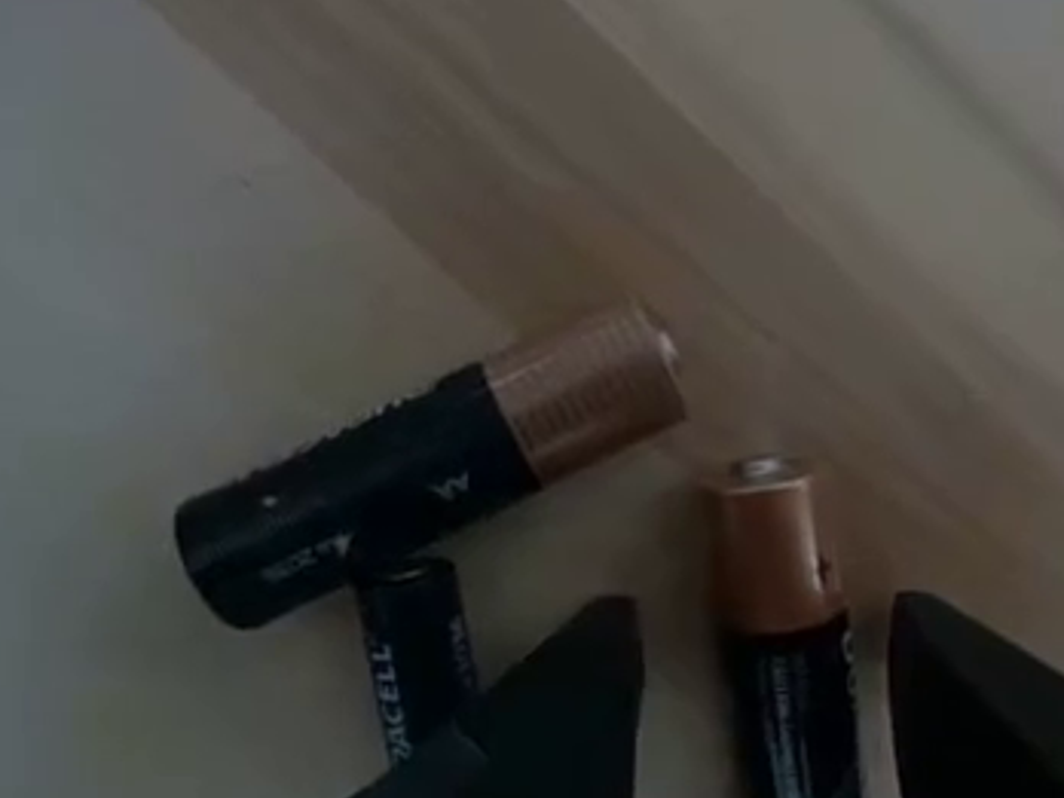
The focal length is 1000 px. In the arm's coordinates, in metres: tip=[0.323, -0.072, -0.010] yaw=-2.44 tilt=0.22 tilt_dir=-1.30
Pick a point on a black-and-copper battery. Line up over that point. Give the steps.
Black-and-copper battery: at (790, 707)
Going straight down, the gripper lands at: (738, 630)
Offset right in the picture ≈ 0.003 m
Offset up in the picture ≈ -0.004 m
Picture right, in the arm's axes = (cos(yaw), sin(yaw)) = (cos(-2.44), sin(-2.44)) = (-0.764, -0.645)
Picture up, in the arm's axes = (-sin(yaw), cos(yaw)) = (0.645, -0.764)
Move = offset right · picture right + offset up · picture up = 0.003 · (-0.764, -0.645) + (-0.004) · (0.645, -0.764) = (-0.005, 0.001) m
New position = tip + move = (0.323, -0.072) + (-0.005, 0.001) = (0.318, -0.071) m
Length of the move = √((-0.005)² + 0.001²) = 0.005 m
Lined up already (within 0.02 m)? 0.005 < 0.02, so yes
